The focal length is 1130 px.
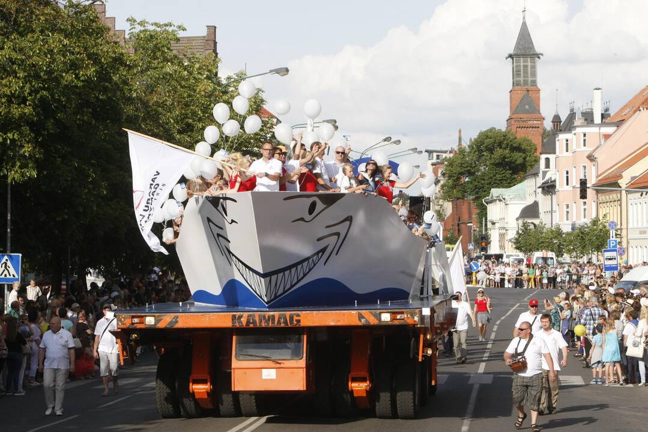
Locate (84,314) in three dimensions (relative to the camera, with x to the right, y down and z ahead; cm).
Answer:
(-508, 209, 2395)

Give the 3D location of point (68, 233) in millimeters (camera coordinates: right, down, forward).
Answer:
(-6589, 441, 29016)

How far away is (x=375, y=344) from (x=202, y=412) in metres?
2.63

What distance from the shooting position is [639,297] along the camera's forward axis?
83.7ft

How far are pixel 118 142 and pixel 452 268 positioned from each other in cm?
1447

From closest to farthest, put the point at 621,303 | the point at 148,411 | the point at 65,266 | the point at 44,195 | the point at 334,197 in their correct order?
the point at 334,197
the point at 148,411
the point at 621,303
the point at 44,195
the point at 65,266

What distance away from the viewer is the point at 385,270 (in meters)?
14.6

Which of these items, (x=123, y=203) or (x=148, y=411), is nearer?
(x=148, y=411)

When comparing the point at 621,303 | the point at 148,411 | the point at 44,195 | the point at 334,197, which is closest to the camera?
the point at 334,197

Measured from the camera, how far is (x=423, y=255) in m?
15.8

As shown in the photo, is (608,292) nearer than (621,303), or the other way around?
(621,303)

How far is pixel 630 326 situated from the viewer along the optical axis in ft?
67.8

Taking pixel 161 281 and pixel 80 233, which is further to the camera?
pixel 161 281

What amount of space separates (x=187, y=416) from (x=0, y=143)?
11.7 metres

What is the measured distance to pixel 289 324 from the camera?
527 inches

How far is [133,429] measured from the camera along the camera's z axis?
47.8 ft

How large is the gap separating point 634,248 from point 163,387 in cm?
6551

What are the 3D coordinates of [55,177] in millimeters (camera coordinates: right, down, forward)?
(-6396, -923, 26844)

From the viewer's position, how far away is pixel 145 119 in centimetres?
3703

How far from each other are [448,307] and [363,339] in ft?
11.4

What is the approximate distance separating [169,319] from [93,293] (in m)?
19.0

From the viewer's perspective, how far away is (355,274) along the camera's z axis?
1431 cm

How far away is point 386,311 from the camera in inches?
531
